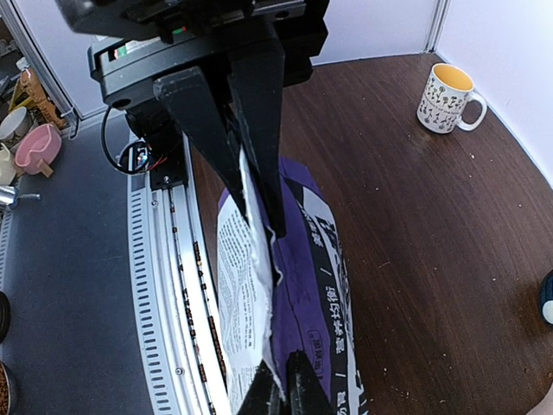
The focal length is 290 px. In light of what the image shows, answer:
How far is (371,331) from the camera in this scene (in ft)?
1.166

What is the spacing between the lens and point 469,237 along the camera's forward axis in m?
0.414

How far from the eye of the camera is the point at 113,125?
0.581 metres

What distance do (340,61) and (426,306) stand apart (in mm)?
581

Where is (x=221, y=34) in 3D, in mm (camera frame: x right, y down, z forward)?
(-21, -61, 90)

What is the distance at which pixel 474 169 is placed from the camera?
0.481m

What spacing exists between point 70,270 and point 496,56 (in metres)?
1.019

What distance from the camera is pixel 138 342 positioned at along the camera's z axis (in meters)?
0.354

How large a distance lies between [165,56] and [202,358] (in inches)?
14.58

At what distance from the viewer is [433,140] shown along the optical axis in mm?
519

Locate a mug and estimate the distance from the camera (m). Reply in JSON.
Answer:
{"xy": [449, 97], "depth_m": 0.441}

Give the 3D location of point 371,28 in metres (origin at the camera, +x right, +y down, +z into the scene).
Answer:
(0.234, -0.460, 0.642)

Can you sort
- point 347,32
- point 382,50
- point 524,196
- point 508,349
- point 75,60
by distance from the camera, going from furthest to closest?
point 382,50, point 347,32, point 75,60, point 524,196, point 508,349

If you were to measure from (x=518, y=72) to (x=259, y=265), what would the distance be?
750 mm

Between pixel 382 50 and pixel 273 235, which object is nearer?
pixel 273 235

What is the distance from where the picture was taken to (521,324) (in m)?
0.330

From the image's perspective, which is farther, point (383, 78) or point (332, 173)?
point (383, 78)

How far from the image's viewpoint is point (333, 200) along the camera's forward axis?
0.460m
